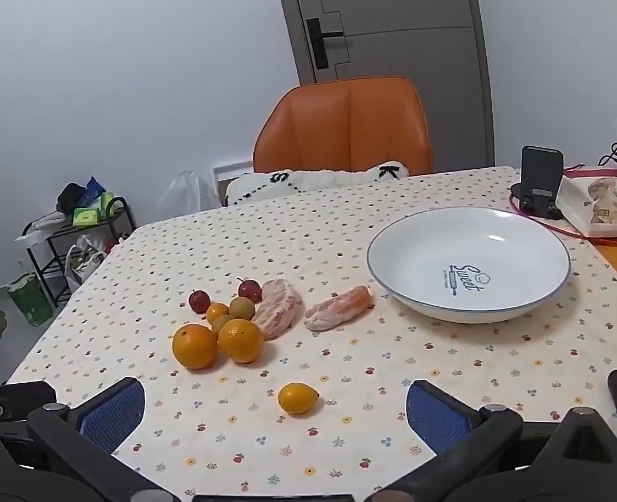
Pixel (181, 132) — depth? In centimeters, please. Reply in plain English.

Pixel (181, 132) sits 184.0 cm from the camera.

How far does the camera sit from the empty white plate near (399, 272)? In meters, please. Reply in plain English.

The camera sees the empty white plate near (399, 272) at a depth of 0.415 m.

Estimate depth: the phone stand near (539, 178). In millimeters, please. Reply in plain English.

The range from the camera to the phone stand near (539, 178) is 507 mm.

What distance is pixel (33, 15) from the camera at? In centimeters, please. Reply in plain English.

The distance between the lens and pixel (33, 15) is 149.5 cm.

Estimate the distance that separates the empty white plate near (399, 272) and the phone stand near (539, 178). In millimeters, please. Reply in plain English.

The phone stand near (539, 178) lies at a distance from the empty white plate near (399, 272) of about 281 mm.

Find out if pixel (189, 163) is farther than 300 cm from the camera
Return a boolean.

False

